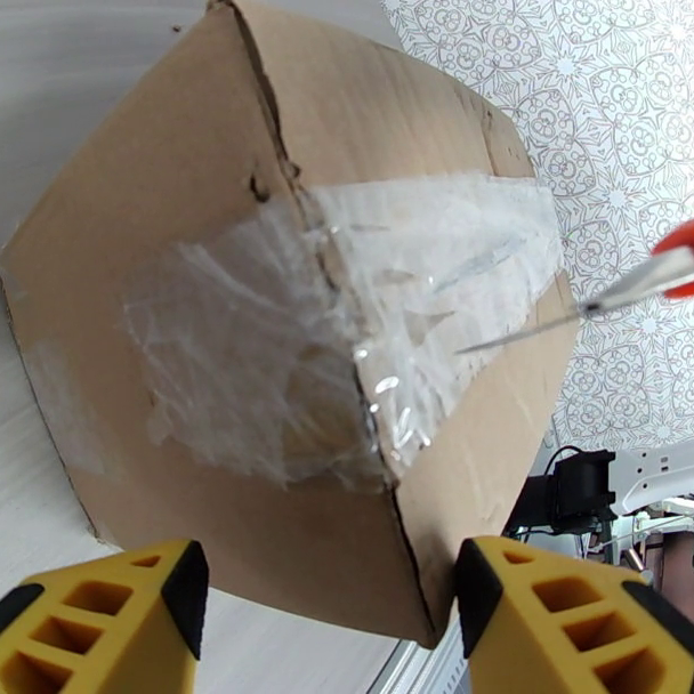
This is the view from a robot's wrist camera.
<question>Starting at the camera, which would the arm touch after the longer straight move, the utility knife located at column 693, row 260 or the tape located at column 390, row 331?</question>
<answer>the tape</answer>
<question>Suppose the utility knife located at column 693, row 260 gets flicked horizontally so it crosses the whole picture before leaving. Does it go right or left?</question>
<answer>left</answer>
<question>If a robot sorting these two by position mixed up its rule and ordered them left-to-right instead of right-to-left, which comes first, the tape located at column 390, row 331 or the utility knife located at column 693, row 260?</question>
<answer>the tape</answer>
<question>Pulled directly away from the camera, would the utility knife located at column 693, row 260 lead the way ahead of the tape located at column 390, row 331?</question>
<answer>no</answer>
